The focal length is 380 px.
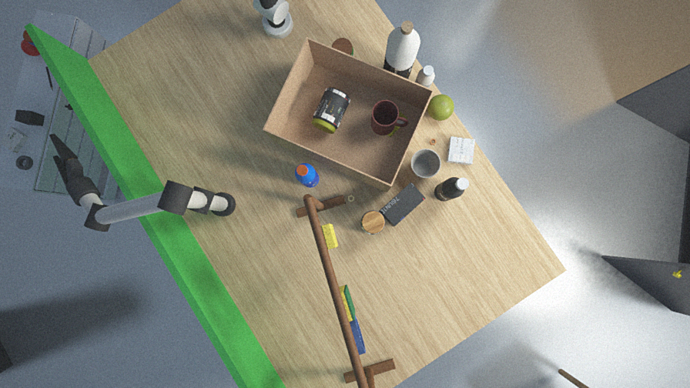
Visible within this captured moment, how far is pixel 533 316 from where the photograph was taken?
1.889m

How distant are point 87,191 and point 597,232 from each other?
215.5 cm

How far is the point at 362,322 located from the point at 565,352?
1273mm

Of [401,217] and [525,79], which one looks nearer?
[401,217]

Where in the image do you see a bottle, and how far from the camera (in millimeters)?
(425, 76), 1145 millimeters

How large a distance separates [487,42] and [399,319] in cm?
156.3

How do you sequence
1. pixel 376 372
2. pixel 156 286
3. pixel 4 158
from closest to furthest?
pixel 376 372
pixel 4 158
pixel 156 286

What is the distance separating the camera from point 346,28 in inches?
50.86

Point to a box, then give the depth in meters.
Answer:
[402, 204], 1.155 meters

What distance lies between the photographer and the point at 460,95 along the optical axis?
2.005 meters

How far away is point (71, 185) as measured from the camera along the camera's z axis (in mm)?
1043

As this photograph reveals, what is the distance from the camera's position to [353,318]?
0.900m

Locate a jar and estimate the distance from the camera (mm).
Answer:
(330, 110), 1176 mm

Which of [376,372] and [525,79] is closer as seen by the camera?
[376,372]

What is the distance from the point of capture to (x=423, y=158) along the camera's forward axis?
1.233 meters

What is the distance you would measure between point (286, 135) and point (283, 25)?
1.190ft

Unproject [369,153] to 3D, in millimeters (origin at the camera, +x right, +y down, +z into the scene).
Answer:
(79, -131, 1246)

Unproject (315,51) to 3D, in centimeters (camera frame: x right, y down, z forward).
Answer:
(-9.1, -43.7, 118.3)

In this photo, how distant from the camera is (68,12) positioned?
6.979 ft

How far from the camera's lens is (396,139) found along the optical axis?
4.092ft
